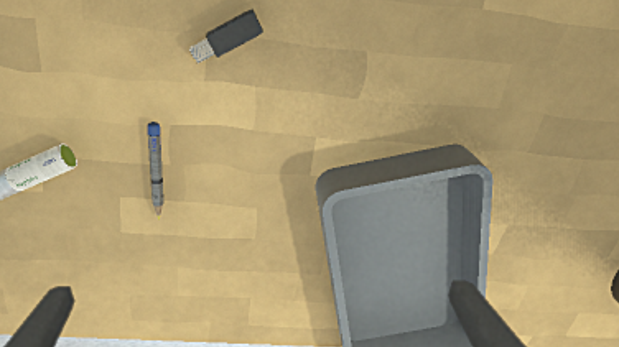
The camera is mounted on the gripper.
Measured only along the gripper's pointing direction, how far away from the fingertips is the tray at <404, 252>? 26.8 centimeters in the pointing direction.
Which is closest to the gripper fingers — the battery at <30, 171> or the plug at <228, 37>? Nearer: the plug
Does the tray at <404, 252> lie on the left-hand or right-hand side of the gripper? Right.
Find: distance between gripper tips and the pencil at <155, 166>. Looks like 28.7 centimeters.
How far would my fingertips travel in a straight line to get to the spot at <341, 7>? The fingertips are 27.9 centimeters from the spot at <341, 7>.
